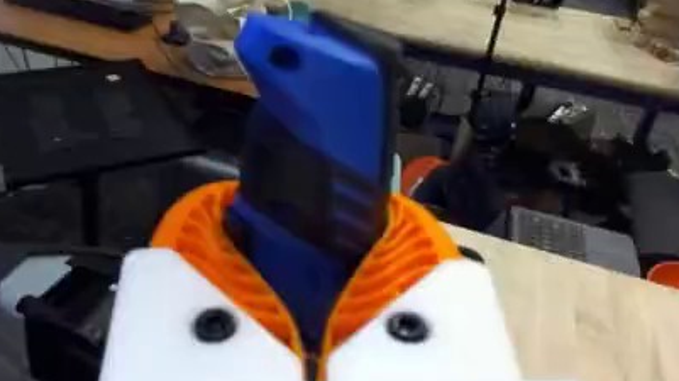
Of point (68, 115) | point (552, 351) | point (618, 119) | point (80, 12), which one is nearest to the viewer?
point (552, 351)

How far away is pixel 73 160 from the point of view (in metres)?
0.834

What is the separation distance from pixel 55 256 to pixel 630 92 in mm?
1863

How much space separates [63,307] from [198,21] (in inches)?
44.50

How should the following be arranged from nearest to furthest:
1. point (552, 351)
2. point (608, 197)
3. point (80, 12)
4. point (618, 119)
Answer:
point (552, 351) → point (80, 12) → point (608, 197) → point (618, 119)

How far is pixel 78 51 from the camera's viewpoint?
142.2 cm

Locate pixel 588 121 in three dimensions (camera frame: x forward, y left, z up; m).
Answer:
(2.315, -0.901, 0.256)

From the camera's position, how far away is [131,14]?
166.9 centimetres

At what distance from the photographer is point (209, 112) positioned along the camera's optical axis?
4.826 ft

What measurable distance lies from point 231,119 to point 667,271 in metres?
0.954

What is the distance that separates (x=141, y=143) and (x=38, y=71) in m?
0.314

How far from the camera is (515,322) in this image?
757 millimetres

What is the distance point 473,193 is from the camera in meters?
1.145

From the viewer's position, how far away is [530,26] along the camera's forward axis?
7.379 ft

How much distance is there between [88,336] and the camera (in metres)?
0.348

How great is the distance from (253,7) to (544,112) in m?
1.411

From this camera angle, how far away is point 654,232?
1.389m

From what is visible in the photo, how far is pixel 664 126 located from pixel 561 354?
103.46 inches

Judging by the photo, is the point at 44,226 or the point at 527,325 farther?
the point at 44,226

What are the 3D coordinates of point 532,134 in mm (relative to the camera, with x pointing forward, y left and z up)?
(2151, -652, 193)

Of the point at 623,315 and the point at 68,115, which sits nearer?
the point at 623,315

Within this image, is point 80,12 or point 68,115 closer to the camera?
point 68,115

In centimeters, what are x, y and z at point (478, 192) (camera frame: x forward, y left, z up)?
(115.9, -25.2, -0.2)
